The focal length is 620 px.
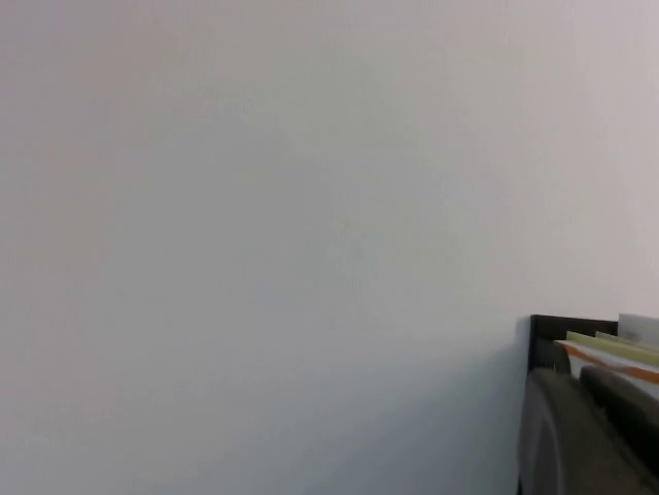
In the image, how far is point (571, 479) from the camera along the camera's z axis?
79 mm

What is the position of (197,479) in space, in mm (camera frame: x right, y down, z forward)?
(-119, 200, 561)

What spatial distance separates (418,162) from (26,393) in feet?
1.319

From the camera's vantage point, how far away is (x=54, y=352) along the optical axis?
543mm

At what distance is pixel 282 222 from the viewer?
0.567 m

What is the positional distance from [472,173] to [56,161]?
371mm

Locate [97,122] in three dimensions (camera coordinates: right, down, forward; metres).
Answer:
(-0.201, -0.113, 0.542)

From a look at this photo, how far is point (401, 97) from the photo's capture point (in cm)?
58.0

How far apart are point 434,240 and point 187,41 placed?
0.283 metres

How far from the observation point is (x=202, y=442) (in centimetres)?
56.0

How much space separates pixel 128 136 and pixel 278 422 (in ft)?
0.937

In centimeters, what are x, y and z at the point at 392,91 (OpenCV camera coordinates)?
(5.6, -15.0, 57.8)

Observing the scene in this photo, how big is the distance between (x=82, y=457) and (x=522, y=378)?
0.405 metres

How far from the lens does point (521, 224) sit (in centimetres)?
59.8

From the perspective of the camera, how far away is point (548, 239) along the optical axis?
0.601 meters

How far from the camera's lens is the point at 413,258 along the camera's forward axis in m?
0.585

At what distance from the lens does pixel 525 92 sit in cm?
59.3

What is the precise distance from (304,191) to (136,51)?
0.611 feet
